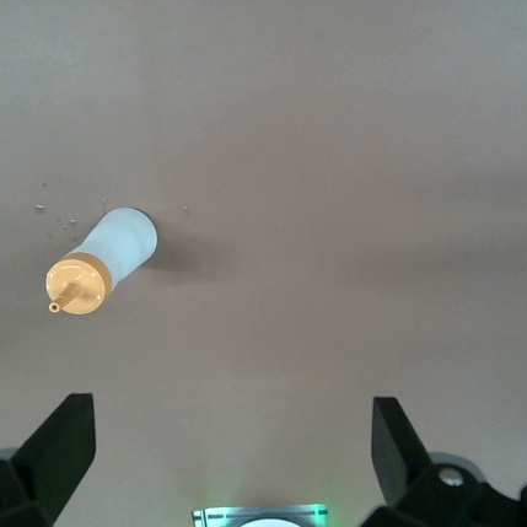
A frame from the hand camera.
Q: Is the bottle located at <101, 262> left or right of the gripper, and by how much? (Unit: meters) Tell me briefly.
A: For the bottle located at <101, 262>: 0.137 m left.
Q: How far forward of the tool tip is the bottle located at <101, 262>, along the tool axis? (Unit: meters) Tell me briefly.
A: Roughly 0.267 m.
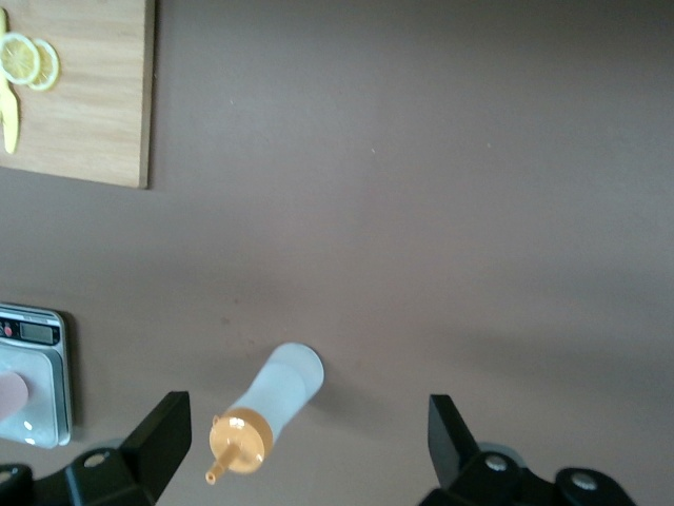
Q: Is the bottle located at <277, 397> left or right of the gripper, and by how much? (Unit: meters) Tell me briefly.
A: For the bottle located at <277, 397>: 0.048 m left.
Q: How far forward of the tool tip is the bottle located at <277, 397>, along the tool axis? (Unit: meters) Tell me briefly.
A: Roughly 0.223 m.
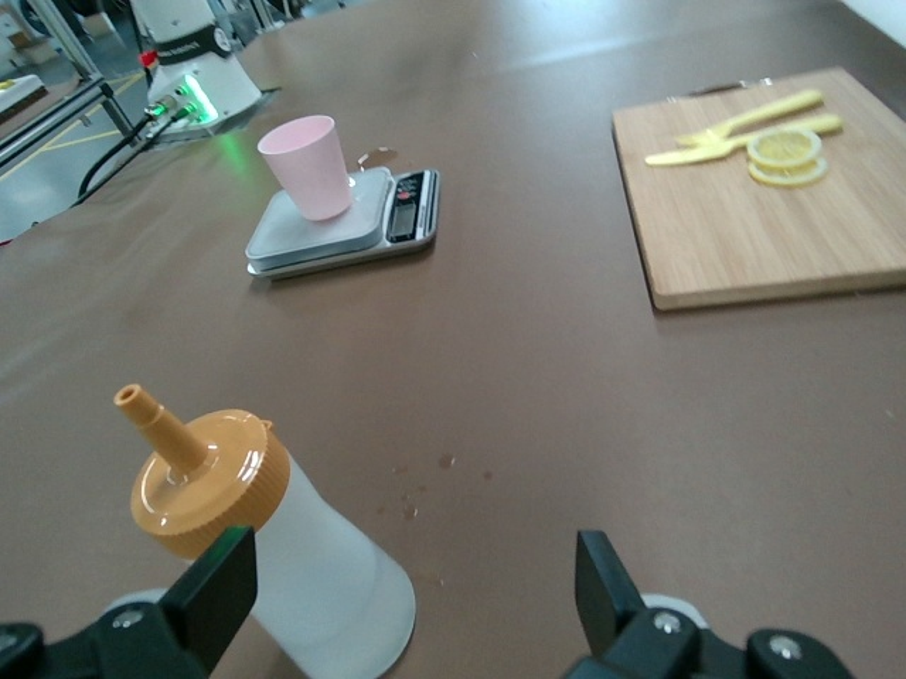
Q: Is the bottle located at <320, 566> left or right of the gripper, and by how much? (Unit: meters) Tell me briefly.
A: For the bottle located at <320, 566>: 0.045 m left.
Q: How far forward of the tool tip is the cup located at <309, 166>, along the tool axis? (Unit: meters) Tell me briefly.
A: Roughly 0.374 m.
